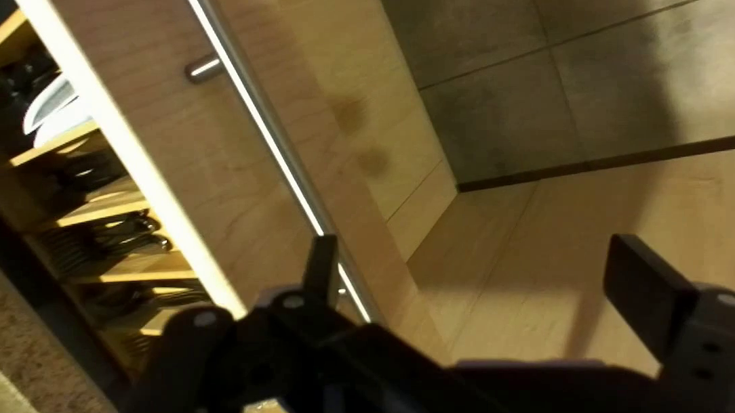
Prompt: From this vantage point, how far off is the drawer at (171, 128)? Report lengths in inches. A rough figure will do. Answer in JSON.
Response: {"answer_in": 9}

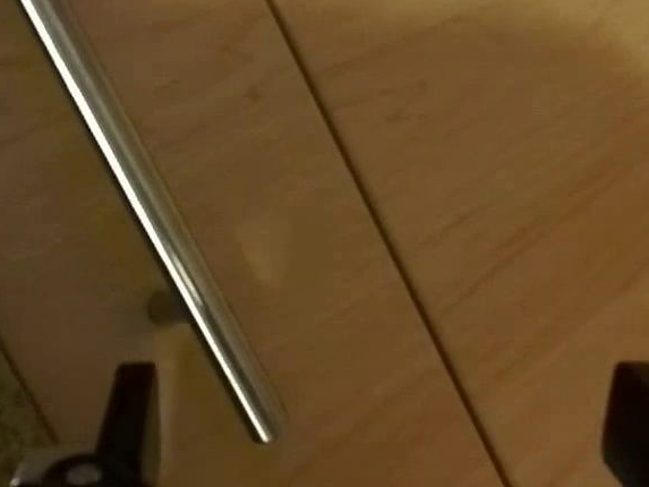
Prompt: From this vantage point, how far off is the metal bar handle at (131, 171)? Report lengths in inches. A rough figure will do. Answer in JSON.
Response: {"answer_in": 8}

